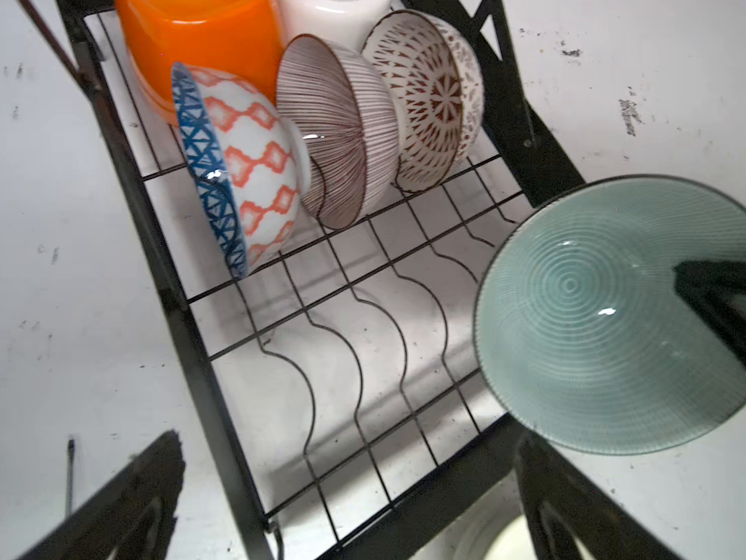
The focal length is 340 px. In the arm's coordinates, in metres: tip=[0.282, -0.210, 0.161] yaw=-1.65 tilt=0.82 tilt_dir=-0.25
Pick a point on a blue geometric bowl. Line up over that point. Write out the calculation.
Blue geometric bowl: pixel (240, 164)
Where the gripper would land: (304, 408)
Error right in the picture: about -0.040 m
Error up in the picture: about 0.105 m
Picture right, in the arm's axes = (cos(yaw), sin(yaw)) = (cos(-1.65), sin(-1.65)) = (-0.079, -0.997)
Picture up, in the arm's axes = (-sin(yaw), cos(yaw)) = (0.997, -0.079)
Move = error right * picture right + error up * picture up = -0.040 * (-0.079, -0.997) + 0.105 * (0.997, -0.079) = (0.108, 0.032) m
Goal = tip + move = (0.282, -0.210) + (0.108, 0.032) = (0.390, -0.178) m
Distance to move = sqrt(0.108^2 + 0.032^2) = 0.113 m
Already lined up (within 0.02 m)? 0.113 >= 0.02, so no
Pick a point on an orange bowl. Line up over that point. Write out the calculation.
Orange bowl: pixel (194, 21)
Where the gripper would land: (304, 408)
Error right in the picture: about -0.076 m
Error up in the picture: about 0.197 m
Picture right, in the arm's axes = (cos(yaw), sin(yaw)) = (cos(-1.65), sin(-1.65)) = (-0.079, -0.997)
Picture up, in the arm's axes = (-sin(yaw), cos(yaw)) = (0.997, -0.079)
Move = error right * picture right + error up * picture up = -0.076 * (-0.079, -0.997) + 0.197 * (0.997, -0.079) = (0.202, 0.060) m
Goal = tip + move = (0.282, -0.210) + (0.202, 0.060) = (0.484, -0.150) m
Distance to move = sqrt(0.202^2 + 0.060^2) = 0.211 m
Already lined up (within 0.02 m)? 0.211 >= 0.02, so no
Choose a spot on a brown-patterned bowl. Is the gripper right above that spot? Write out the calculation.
Brown-patterned bowl: pixel (431, 106)
Where the gripper would land: (304, 408)
Error right in the picture: about 0.092 m
Error up in the picture: about 0.211 m
Picture right, in the arm's axes = (cos(yaw), sin(yaw)) = (cos(-1.65), sin(-1.65)) = (-0.079, -0.997)
Picture up, in the arm's axes = (-sin(yaw), cos(yaw)) = (0.997, -0.079)
Move = error right * picture right + error up * picture up = 0.092 * (-0.079, -0.997) + 0.211 * (0.997, -0.079) = (0.203, -0.108) m
Goal = tip + move = (0.282, -0.210) + (0.203, -0.108) = (0.485, -0.318) m
Distance to move = sqrt(0.203^2 + (-0.108)^2) = 0.230 m
Lined up (within 0.02 m)? 0.230 >= 0.02, so no
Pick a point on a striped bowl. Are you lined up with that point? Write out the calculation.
Striped bowl: pixel (337, 132)
Where the gripper would land: (304, 408)
Error right in the picture: about 0.016 m
Error up in the picture: about 0.180 m
Picture right, in the arm's axes = (cos(yaw), sin(yaw)) = (cos(-1.65), sin(-1.65)) = (-0.079, -0.997)
Picture up, in the arm's axes = (-sin(yaw), cos(yaw)) = (0.997, -0.079)
Move = error right * picture right + error up * picture up = 0.016 * (-0.079, -0.997) + 0.180 * (0.997, -0.079) = (0.178, -0.030) m
Goal = tip + move = (0.282, -0.210) + (0.178, -0.030) = (0.460, -0.240) m
Distance to move = sqrt(0.178^2 + (-0.030)^2) = 0.181 m
Lined up (within 0.02 m)? 0.181 >= 0.02, so no
